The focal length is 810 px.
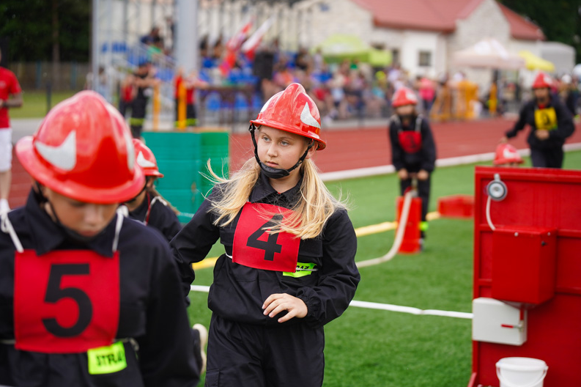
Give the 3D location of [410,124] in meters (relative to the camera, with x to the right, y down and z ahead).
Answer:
(1.54, -0.89, 10.41)

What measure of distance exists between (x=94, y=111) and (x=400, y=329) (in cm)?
516

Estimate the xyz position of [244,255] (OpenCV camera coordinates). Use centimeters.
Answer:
(-20, 27, 351)

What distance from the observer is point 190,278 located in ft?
11.7

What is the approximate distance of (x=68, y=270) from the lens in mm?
2301

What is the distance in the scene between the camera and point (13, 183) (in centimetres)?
1591

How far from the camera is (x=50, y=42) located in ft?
117

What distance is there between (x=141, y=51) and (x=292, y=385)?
2551cm

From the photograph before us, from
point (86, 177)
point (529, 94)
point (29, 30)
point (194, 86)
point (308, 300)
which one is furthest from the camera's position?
point (529, 94)

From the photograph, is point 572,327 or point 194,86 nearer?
point 572,327

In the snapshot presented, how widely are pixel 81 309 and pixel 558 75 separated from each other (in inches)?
2356

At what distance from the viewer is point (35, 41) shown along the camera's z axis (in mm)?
32702

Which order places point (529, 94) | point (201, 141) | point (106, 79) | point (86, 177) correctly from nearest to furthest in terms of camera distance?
point (86, 177) → point (201, 141) → point (106, 79) → point (529, 94)

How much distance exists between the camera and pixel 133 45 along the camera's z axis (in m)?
27.9

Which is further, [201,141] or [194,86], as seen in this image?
[194,86]

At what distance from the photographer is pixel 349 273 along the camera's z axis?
11.5 ft

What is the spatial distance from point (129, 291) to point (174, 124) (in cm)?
2124

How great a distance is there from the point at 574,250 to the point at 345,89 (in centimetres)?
2875

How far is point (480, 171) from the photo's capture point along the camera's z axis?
5.44 meters

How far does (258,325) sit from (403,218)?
23.0 feet

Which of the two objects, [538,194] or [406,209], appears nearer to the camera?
[538,194]

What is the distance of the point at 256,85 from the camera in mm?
28609

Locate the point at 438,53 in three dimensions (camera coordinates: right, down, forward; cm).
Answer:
(980, -929, 5365)
